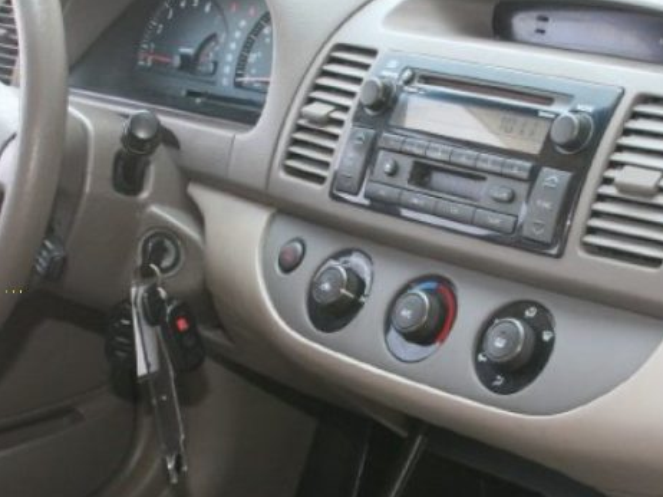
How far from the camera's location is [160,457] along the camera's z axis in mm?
2249

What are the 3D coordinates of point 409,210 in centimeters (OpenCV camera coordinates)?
(8, -4, 147)

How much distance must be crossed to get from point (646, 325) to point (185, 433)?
1.10m

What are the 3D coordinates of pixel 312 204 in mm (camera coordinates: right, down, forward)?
(-22, -50, 1583)

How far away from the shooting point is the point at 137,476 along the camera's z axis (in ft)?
7.41

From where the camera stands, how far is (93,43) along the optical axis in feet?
6.70

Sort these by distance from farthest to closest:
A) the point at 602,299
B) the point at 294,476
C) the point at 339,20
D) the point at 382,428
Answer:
the point at 294,476 > the point at 382,428 > the point at 339,20 > the point at 602,299

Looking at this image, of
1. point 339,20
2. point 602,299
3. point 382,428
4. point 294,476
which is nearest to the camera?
point 602,299

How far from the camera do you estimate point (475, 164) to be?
4.60 feet

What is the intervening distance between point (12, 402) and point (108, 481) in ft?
0.79

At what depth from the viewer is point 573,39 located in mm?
1431

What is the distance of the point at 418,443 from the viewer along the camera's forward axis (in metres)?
1.83

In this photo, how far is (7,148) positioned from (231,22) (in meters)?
0.44

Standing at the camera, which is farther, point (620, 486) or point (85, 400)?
point (85, 400)

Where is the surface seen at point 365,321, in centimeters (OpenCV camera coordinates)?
(4, 8, 153)

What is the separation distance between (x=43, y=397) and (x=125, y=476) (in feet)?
0.68

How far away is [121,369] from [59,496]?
0.93ft

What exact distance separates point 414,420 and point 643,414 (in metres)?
0.55

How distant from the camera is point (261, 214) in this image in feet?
5.46

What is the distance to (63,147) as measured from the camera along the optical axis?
1.50m

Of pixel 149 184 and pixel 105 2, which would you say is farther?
pixel 105 2

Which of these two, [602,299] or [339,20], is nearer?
[602,299]

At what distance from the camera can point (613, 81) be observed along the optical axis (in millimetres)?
1317
